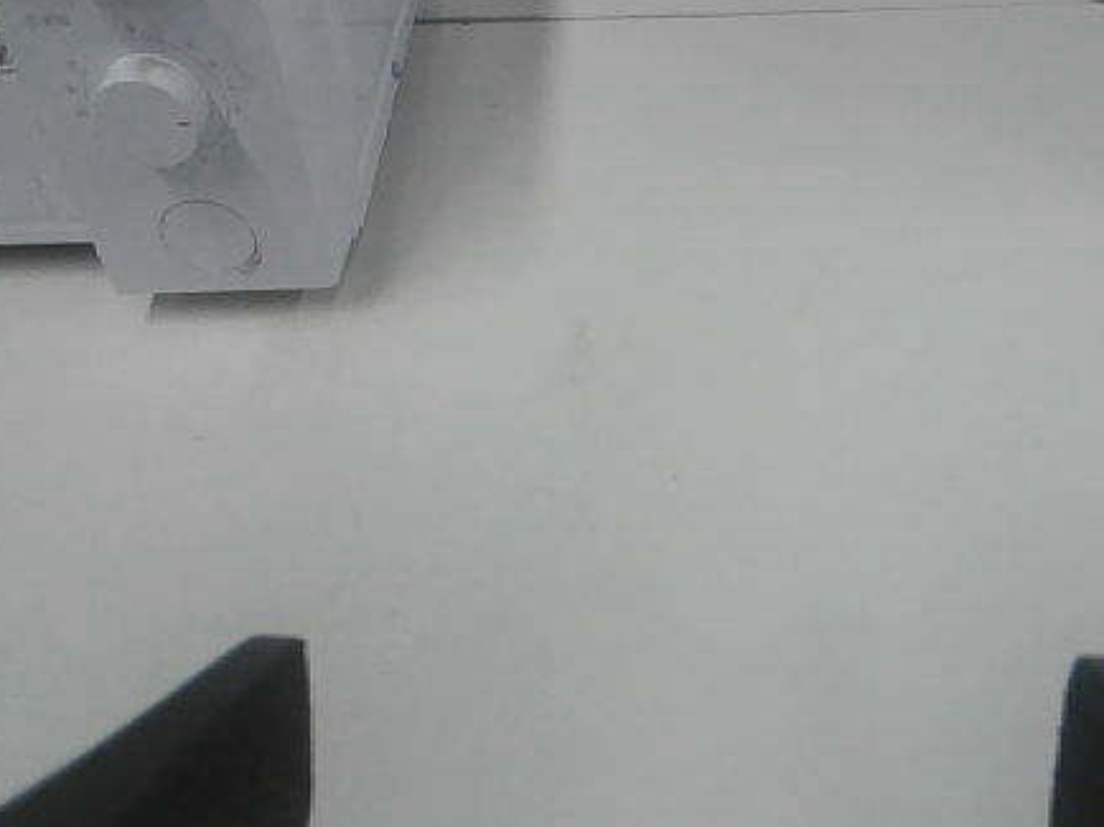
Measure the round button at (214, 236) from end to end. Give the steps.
True size ≈ 3.6 cm
Edge pixels: (161, 236), (255, 236)
Size in the image = 255 - 161 = 94 px
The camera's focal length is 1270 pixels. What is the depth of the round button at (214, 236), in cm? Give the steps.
Depth = focal length · true size / size in the image = 1270 · 3.6 / 94 = 48.6 cm
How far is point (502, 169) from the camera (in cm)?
60.1
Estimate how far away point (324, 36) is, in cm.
50.2
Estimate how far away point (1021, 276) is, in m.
0.542
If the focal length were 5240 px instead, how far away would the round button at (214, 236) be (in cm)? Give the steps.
Depth = focal length · true size / size in the image = 5240 · 3.6 / 94 = 200.7 cm
